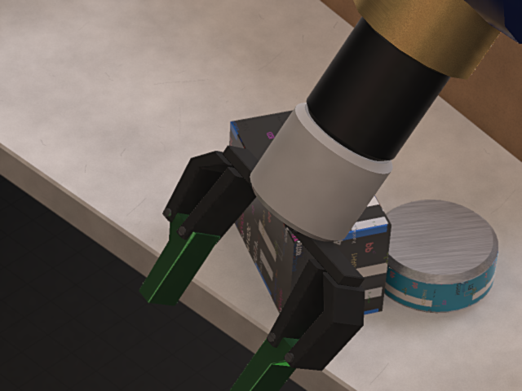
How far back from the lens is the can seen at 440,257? around 150 cm
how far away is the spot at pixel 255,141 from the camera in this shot around 151 cm
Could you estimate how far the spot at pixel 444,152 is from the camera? around 164 cm
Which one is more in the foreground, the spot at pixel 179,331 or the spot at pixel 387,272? the spot at pixel 387,272
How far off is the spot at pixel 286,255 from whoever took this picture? around 146 cm
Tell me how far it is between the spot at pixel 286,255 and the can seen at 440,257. around 11 cm
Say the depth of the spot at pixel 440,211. around 153 cm
